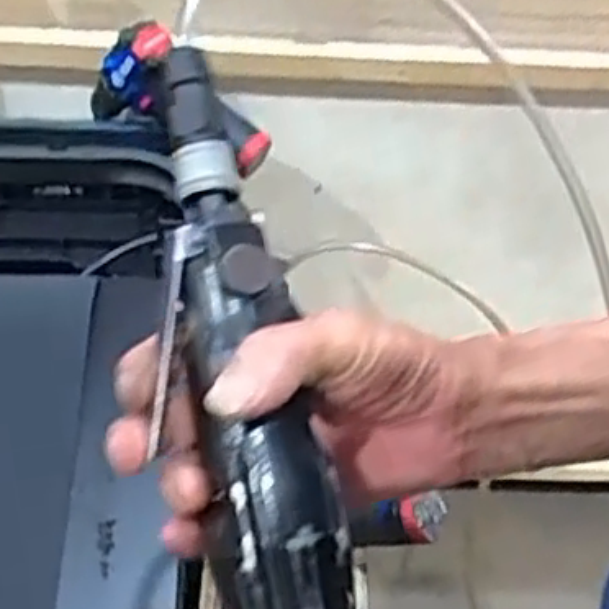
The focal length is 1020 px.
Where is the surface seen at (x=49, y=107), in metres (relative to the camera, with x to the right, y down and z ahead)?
(-0.304, -0.235, 1.253)

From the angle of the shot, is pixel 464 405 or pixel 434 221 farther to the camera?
pixel 434 221

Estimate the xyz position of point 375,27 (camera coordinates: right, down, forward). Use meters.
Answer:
(0.125, -0.484, 1.824)

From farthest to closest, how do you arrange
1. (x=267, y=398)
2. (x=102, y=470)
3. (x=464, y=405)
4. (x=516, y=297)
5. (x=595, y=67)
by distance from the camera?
(x=516, y=297) → (x=595, y=67) → (x=102, y=470) → (x=464, y=405) → (x=267, y=398)

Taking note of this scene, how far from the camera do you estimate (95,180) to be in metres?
0.878

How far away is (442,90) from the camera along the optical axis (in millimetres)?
1268

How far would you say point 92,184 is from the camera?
2.880ft

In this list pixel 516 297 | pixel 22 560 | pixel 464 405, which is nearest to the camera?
pixel 464 405

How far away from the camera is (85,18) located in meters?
1.878

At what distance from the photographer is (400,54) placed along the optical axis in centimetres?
122.7

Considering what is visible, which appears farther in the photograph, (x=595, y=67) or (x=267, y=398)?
(x=595, y=67)

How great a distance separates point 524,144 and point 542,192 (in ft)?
0.236

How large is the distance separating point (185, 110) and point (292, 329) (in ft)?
0.343

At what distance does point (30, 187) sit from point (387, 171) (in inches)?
21.93

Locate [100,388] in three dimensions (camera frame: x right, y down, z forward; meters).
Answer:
(-0.133, 0.055, 0.673)

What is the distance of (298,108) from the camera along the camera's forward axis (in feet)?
4.049

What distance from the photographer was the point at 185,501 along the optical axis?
1.230 ft

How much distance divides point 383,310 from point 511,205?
0.221 m

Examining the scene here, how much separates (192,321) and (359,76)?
89.3 centimetres

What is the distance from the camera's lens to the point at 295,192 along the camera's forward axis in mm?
1300

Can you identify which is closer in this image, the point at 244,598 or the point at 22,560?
the point at 244,598

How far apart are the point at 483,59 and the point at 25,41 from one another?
0.532m

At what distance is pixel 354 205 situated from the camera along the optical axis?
1332 mm
